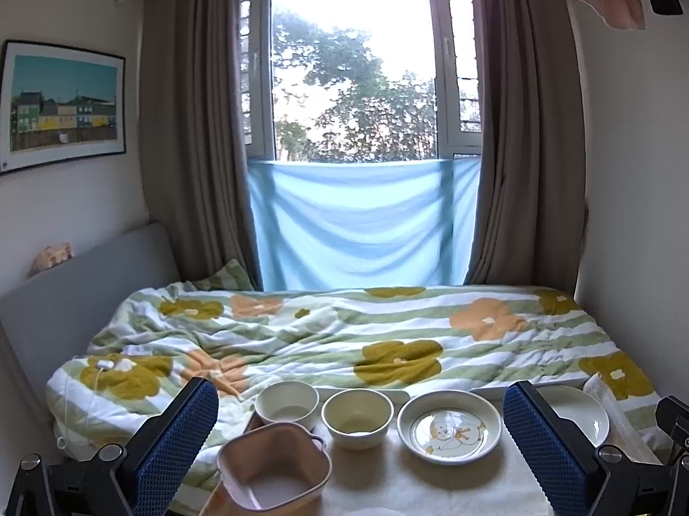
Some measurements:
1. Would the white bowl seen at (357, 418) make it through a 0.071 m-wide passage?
no
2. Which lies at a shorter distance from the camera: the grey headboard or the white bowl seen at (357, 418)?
white bowl
